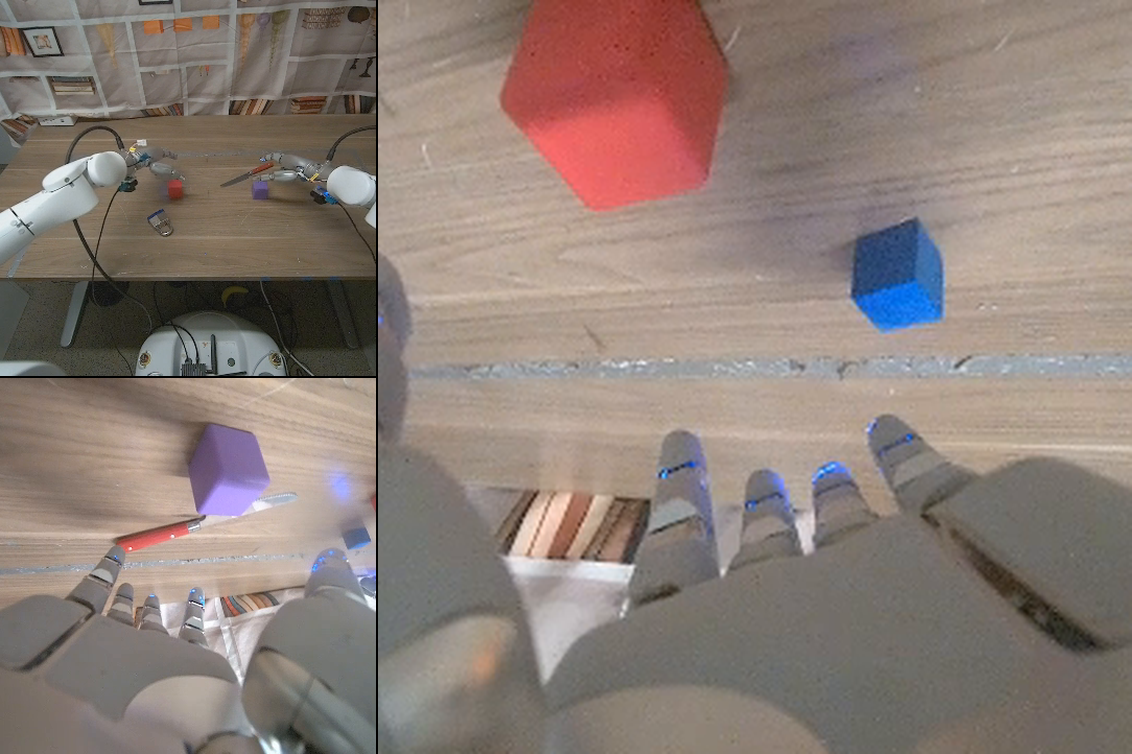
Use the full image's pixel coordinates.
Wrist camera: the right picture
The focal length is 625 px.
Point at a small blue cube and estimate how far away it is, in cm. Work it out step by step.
Position in the image: (900, 273)
Edge pixels: (852, 285), (945, 266)
Span in pixels = √((945 - 852)² + (285 - 266)²) = 95 px
True span ≈ 3.5 cm
Distance from the camera = focal length × true span / span in pixels = 625 × 3.5 / 95 = 23.0 cm
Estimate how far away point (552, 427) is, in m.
0.481
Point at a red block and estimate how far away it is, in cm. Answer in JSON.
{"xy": [616, 70], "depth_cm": 13.7}
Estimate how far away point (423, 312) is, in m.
0.344
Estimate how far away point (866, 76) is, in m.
0.175
